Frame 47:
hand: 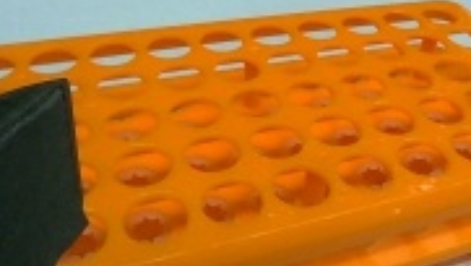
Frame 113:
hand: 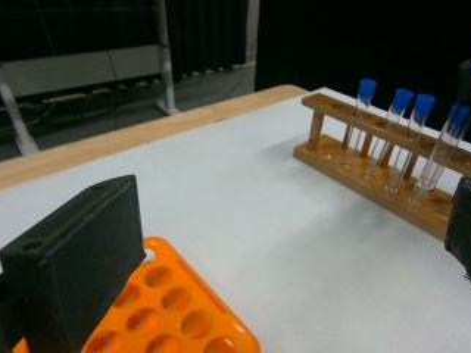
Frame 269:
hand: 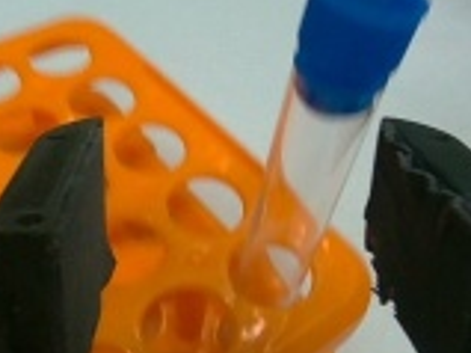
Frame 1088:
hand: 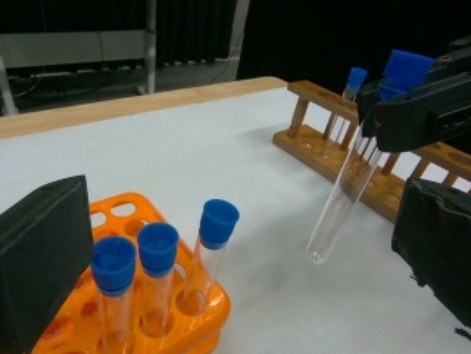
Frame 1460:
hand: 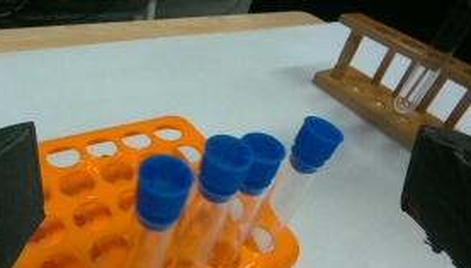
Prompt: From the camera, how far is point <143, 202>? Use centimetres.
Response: 10.1

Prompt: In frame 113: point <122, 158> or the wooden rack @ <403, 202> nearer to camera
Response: wooden rack @ <403, 202>

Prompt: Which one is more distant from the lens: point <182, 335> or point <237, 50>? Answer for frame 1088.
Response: point <237, 50>

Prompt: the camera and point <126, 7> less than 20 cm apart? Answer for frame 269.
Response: no

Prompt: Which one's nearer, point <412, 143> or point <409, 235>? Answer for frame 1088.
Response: point <409, 235>

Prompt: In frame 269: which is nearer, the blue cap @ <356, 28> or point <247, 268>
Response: blue cap @ <356, 28>

